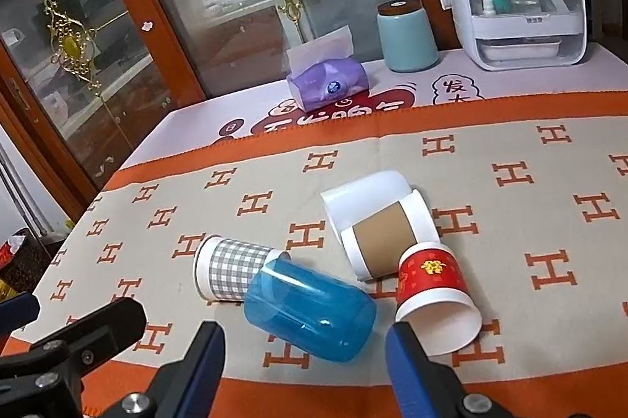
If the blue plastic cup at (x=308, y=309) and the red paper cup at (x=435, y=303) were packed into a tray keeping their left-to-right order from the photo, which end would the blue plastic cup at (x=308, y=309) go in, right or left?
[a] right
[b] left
b
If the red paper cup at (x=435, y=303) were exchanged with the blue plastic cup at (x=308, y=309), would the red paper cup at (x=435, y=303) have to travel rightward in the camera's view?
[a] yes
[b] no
b
